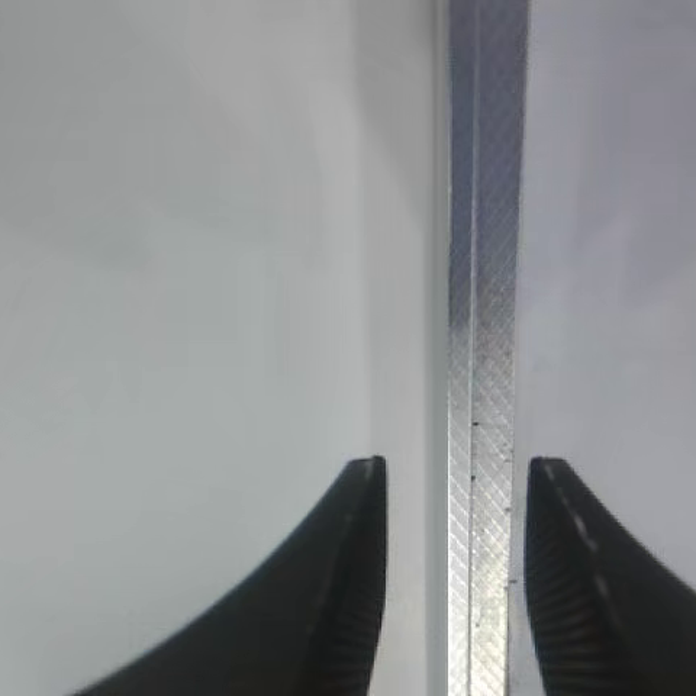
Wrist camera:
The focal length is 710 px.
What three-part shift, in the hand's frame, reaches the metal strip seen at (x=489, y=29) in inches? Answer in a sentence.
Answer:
The metal strip seen at (x=489, y=29) is 0.3 in to the right, 3.1 in up and 2.8 in forward.
